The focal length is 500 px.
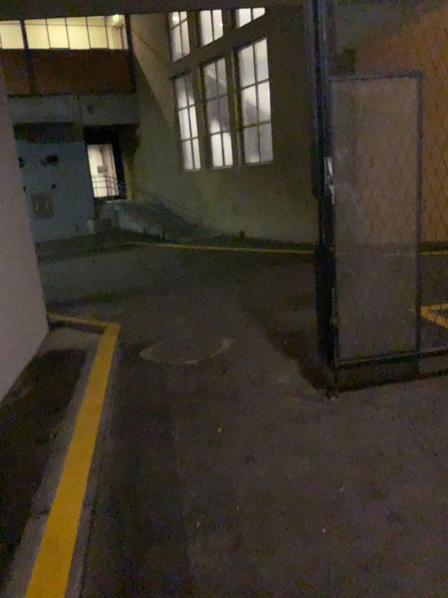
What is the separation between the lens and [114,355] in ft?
14.8

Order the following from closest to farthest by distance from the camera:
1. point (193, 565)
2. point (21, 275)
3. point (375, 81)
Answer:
point (193, 565)
point (375, 81)
point (21, 275)

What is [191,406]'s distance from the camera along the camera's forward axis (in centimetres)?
340

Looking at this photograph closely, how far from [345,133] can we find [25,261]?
301cm

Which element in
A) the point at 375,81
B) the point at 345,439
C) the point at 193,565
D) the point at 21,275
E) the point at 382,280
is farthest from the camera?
the point at 21,275

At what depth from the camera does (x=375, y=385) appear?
344 centimetres

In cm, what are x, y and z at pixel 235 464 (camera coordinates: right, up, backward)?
(7, -91, -266)

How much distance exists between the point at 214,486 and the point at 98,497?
572 millimetres

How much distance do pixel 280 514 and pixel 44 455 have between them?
139cm

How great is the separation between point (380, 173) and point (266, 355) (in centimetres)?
178

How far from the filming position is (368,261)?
327cm

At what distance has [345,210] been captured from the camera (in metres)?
3.17

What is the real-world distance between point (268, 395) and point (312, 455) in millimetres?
842

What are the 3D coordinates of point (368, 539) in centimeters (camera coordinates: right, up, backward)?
(59, -101, -204)

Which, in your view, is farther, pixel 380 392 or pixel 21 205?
pixel 21 205

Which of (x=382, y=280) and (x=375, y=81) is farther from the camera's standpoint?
(x=382, y=280)

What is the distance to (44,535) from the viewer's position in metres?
2.15

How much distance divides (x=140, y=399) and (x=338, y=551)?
1.92 metres

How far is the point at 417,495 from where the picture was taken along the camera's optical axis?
2287mm

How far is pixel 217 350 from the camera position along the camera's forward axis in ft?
14.5

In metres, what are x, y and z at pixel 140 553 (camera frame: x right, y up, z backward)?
(-0.34, -1.08, -2.07)

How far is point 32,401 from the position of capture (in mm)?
3539

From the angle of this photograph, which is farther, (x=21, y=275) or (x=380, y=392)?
(x=21, y=275)
